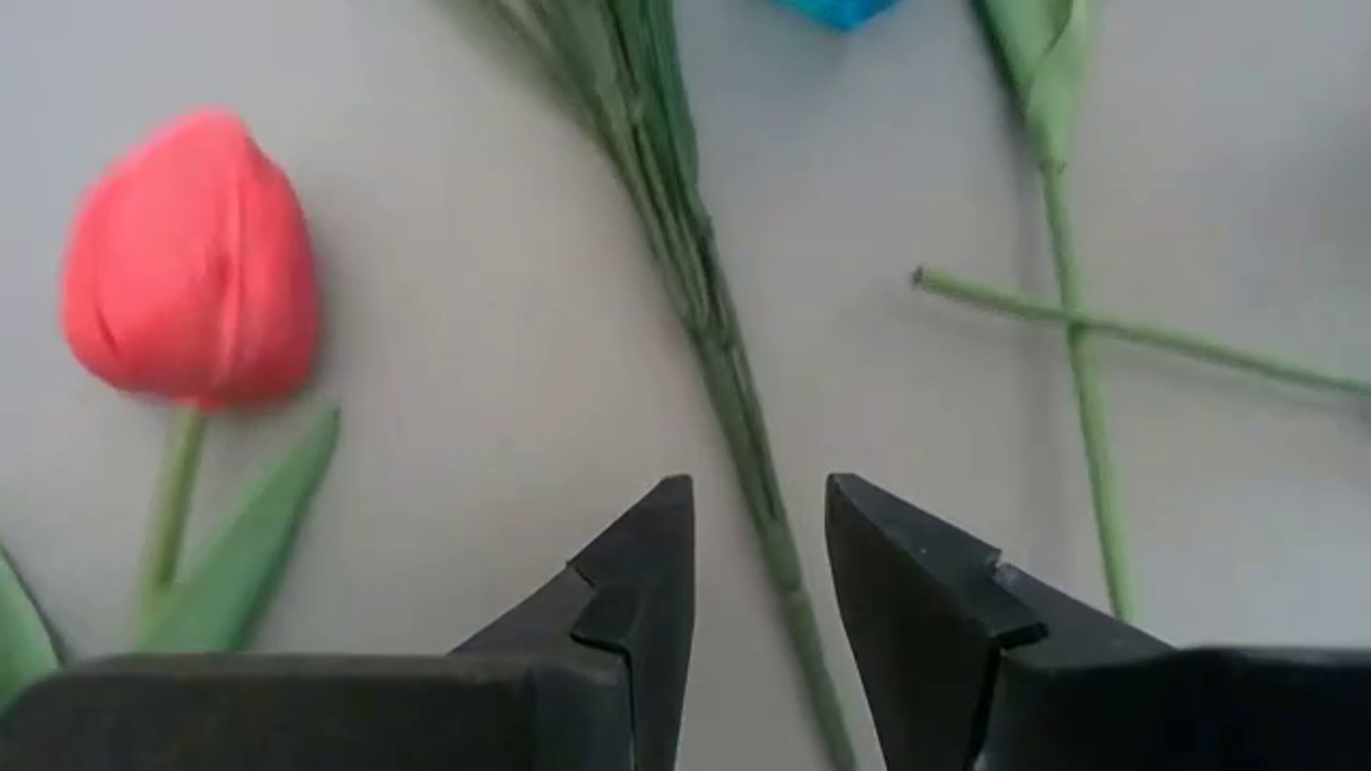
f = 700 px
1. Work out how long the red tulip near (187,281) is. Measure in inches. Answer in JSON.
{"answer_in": 2}
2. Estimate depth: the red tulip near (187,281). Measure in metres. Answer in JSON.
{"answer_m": 0.10}
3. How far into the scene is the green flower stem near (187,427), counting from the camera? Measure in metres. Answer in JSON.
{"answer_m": 0.11}
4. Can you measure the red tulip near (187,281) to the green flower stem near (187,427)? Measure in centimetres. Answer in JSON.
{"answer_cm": 3}
